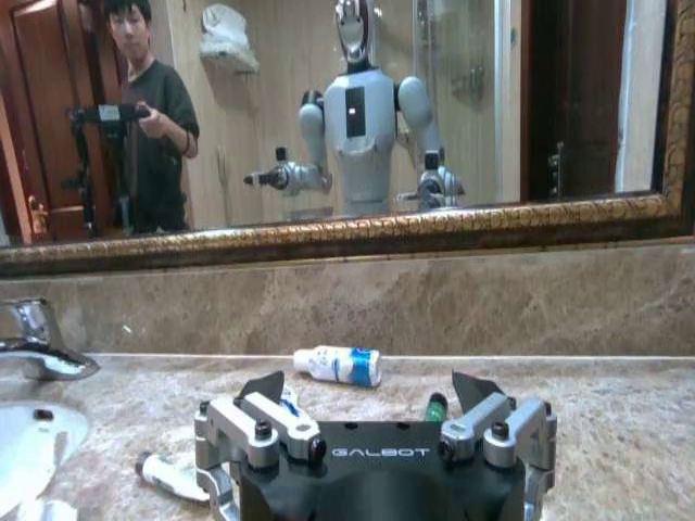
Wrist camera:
1. What is the distance between pixel x=263, y=99 and the green stick at x=434, y=407, measured point to point?
2.831 metres
2. Ranking the back tube at x=339, y=366 and the green stick at x=434, y=407 by distance from the camera, which comes out farther?
the back tube
3. Estimate the camera's range to pixel x=606, y=264.
0.500 metres
